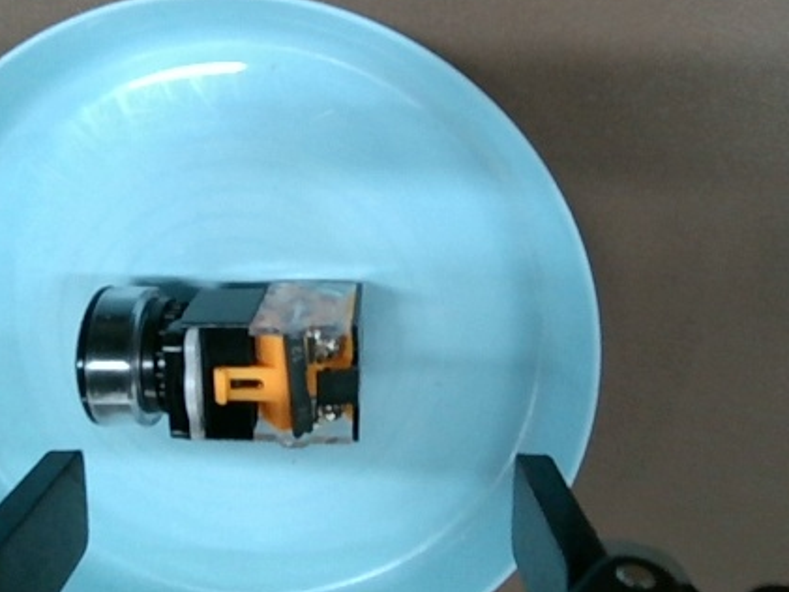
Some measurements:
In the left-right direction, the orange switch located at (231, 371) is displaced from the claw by 16 millimeters to the left.
